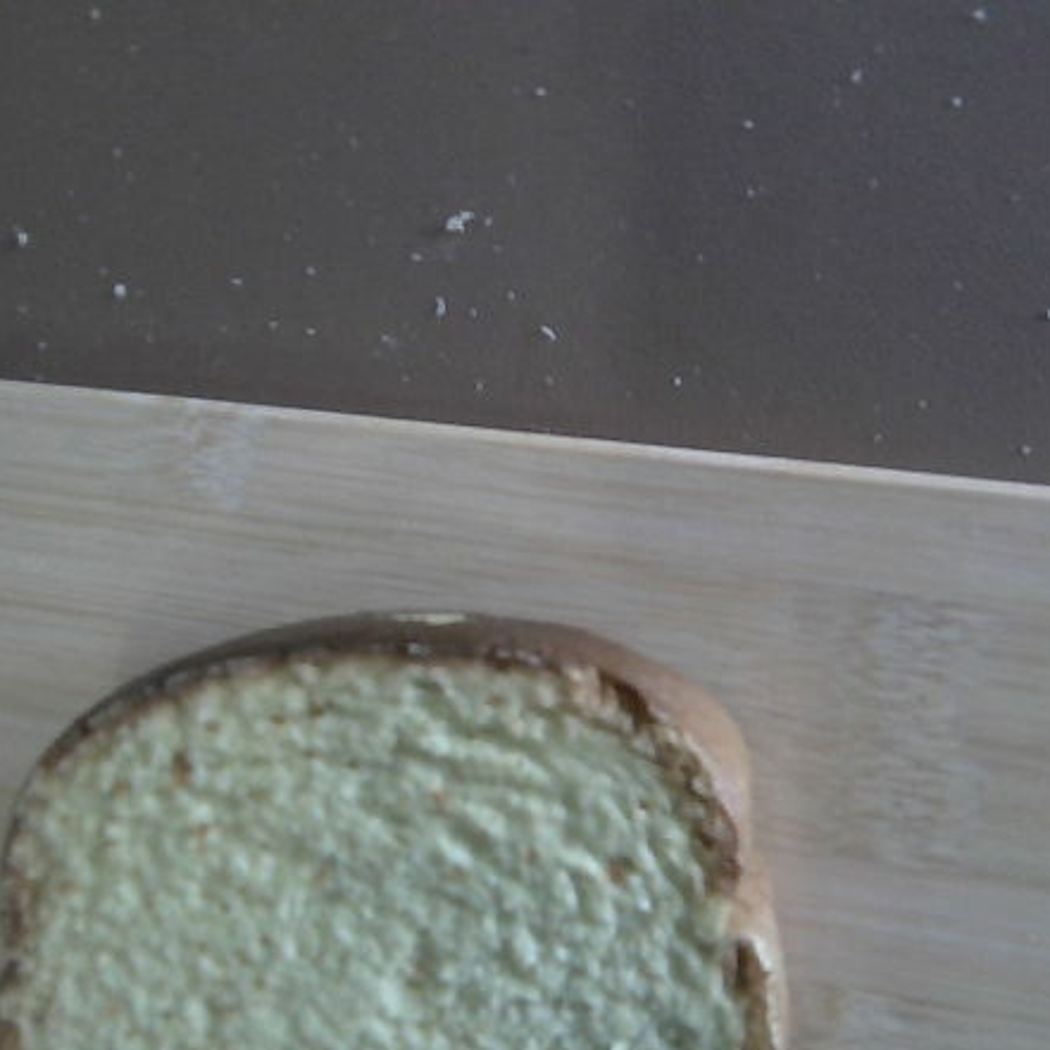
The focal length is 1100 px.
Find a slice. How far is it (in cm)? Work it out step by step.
Position in the image: (370, 875)
Opposite edges: (5, 879), (763, 879)
Size in pixels = 763 - 5 = 758 px
Physical size ~ 10.7 cm
Depth = focal length * physical size / size in pixels = 1100 * 10.7 / 758 = 15.5 cm
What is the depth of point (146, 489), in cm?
17.6
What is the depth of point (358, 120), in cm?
18.4
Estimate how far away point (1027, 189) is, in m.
0.166
